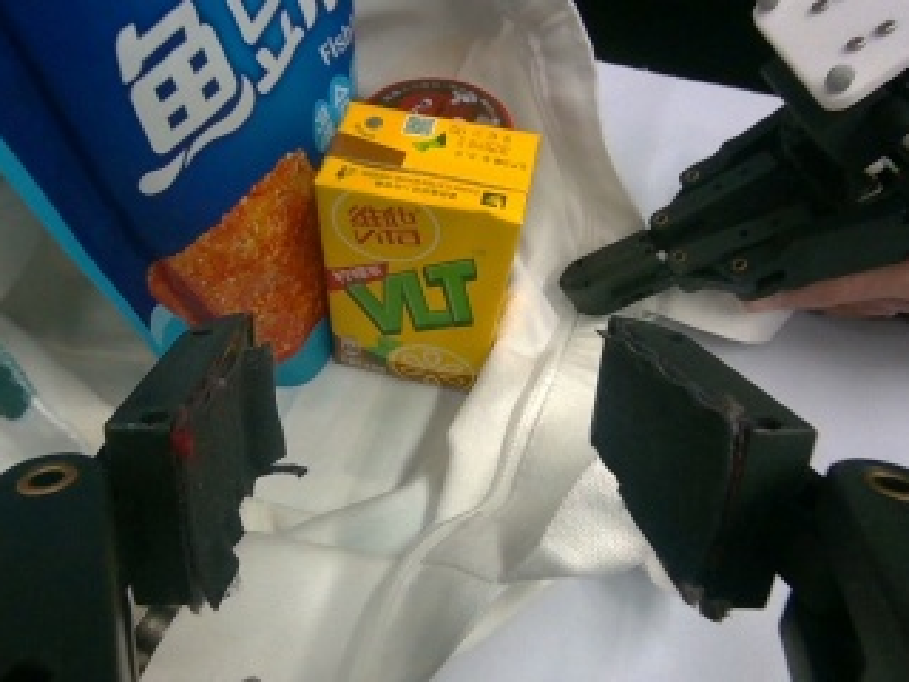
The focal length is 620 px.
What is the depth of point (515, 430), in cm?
19.9
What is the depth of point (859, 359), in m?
0.271
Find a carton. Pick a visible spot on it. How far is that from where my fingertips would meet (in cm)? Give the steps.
Where the fingertips would meet: pixel (428, 377), depth: about 11.2 cm
Carton: pixel (424, 257), depth: about 19.9 cm
Ahead = object depth - fingertip depth = 19.9 - 11.2 = 8.7 cm
Right of the fingertips: about 0.7 cm
Down from the fingertips: about -3.4 cm
Distance = sqrt(ahead^2 + right^2 + down^2) = sqrt(8.7^2 + 0.7^2 + (-3.4)^2) = 9.4 cm
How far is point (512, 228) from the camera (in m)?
0.177
